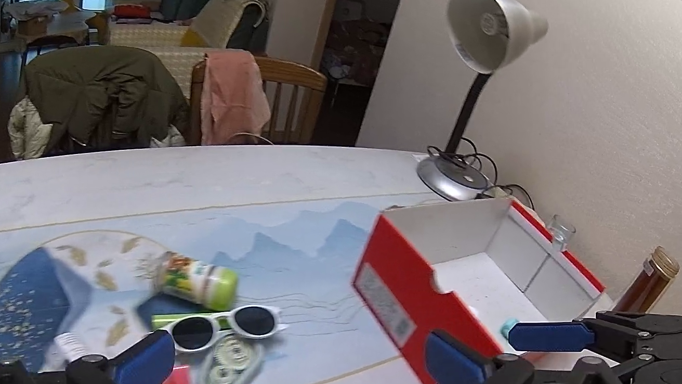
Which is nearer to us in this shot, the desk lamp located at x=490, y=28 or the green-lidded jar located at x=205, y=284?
the green-lidded jar
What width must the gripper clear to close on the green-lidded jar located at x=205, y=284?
4.1 cm
